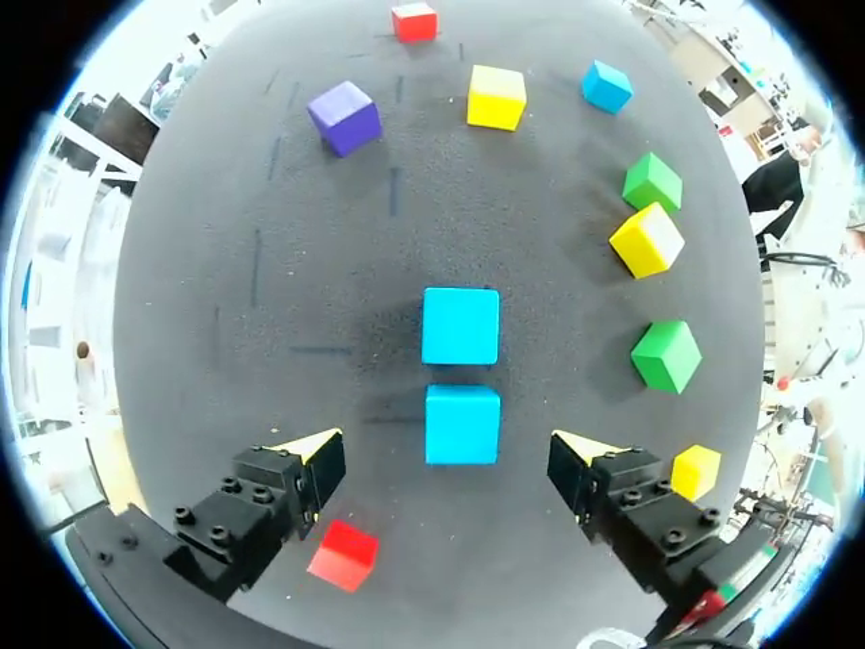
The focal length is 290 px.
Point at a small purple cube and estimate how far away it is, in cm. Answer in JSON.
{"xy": [343, 114], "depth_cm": 11.0}
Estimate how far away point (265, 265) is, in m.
0.137
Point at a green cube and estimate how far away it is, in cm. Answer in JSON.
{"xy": [665, 357], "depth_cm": 11.7}
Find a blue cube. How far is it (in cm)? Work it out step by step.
Position in the image: (464, 413)
Endpoints: (426, 425), (499, 425)
Size in pixels = 499 - 426 = 73 px
Actual size: about 3.0 cm
Distance = focal length * actual size / size in pixels = 290 * 3.0 / 73 = 11.9 cm
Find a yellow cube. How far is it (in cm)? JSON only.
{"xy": [496, 91], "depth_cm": 11.4}
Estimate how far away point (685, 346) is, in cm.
11.8
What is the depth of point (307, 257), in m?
0.138
